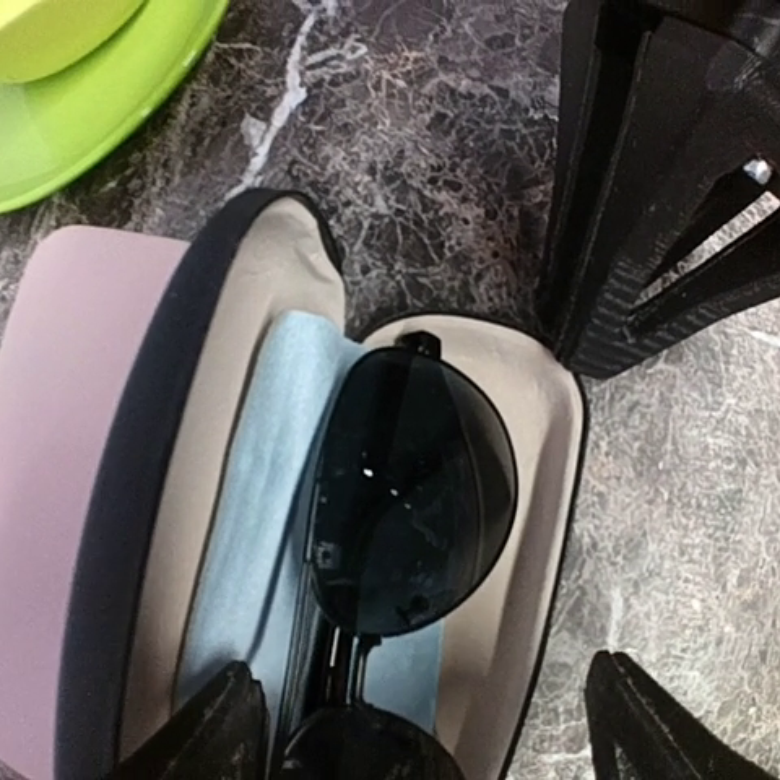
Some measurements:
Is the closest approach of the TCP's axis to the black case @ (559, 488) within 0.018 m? no
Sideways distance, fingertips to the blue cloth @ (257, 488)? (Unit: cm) left 3.1 cm
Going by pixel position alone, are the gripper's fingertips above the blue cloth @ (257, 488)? no
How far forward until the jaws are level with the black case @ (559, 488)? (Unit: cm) 5.0 cm
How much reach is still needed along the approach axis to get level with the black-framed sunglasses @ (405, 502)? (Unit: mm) 32 mm
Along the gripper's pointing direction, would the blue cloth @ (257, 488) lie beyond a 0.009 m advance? yes
